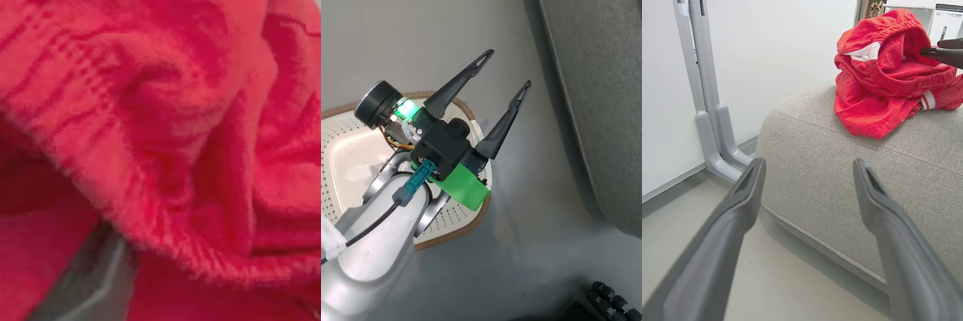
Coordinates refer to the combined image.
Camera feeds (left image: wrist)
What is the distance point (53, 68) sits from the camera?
8.5 centimetres

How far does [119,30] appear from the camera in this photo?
9.4 cm

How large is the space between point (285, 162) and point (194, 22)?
0.039m

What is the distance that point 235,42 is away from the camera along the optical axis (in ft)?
0.315

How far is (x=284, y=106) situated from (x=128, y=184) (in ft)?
0.152

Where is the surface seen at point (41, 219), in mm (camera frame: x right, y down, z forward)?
(-25, 13, 113)

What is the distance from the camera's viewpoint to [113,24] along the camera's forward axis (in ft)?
0.309

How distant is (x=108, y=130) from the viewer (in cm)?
8.7

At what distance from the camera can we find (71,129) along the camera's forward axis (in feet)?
0.273

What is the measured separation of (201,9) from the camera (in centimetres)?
9.6

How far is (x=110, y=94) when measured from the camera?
0.090 m

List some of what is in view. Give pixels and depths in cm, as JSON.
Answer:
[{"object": "elastic waistband", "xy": [56, 103], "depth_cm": 8.3}]

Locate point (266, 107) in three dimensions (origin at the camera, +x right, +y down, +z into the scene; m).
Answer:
(0.024, -0.012, 0.115)
